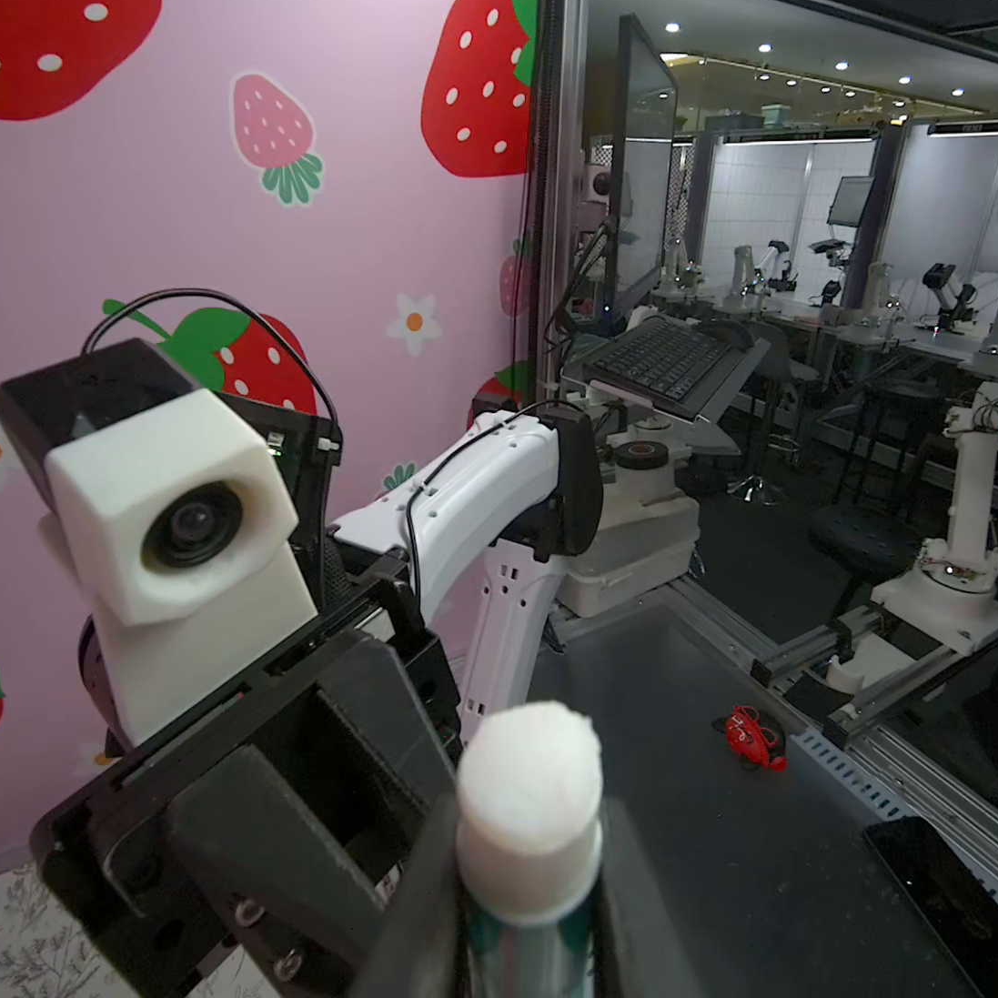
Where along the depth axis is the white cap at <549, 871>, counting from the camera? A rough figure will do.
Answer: 67 mm
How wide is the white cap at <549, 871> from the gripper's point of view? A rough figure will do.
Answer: 16 mm
